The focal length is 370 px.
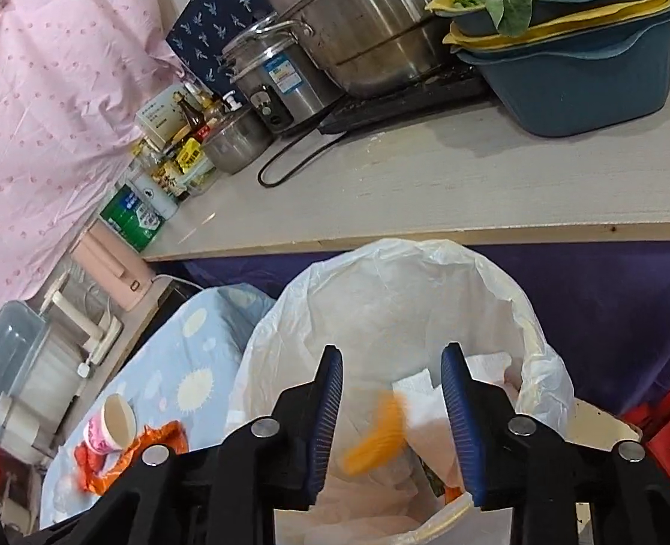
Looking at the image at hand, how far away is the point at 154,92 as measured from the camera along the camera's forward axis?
1121 mm

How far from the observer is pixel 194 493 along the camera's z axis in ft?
0.223

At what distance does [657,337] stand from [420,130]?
1.400ft

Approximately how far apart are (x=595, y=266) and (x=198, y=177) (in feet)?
3.068

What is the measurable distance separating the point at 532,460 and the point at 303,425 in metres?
0.054

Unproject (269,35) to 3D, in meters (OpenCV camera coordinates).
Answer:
(-0.145, -0.460, 0.620)

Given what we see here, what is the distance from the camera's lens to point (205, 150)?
851 mm

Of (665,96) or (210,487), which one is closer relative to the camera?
(210,487)

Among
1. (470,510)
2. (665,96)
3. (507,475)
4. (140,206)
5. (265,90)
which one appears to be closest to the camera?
(507,475)

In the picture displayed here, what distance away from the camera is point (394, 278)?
0.325 metres

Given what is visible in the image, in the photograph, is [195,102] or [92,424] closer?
[92,424]

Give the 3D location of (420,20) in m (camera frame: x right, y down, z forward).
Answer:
(0.092, -0.306, 0.368)

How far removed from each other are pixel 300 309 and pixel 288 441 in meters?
0.257

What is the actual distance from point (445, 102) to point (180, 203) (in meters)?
0.935

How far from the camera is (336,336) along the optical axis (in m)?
0.365

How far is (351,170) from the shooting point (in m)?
0.466

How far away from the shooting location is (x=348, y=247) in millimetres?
366

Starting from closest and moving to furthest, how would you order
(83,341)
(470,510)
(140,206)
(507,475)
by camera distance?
(507,475), (470,510), (83,341), (140,206)

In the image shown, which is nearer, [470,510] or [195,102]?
[470,510]

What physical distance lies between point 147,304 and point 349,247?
707 millimetres

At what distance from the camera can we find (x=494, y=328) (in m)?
0.295

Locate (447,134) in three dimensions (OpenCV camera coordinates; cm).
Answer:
(12.3, -15.6, 38.6)

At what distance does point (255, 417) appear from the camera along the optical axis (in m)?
0.270
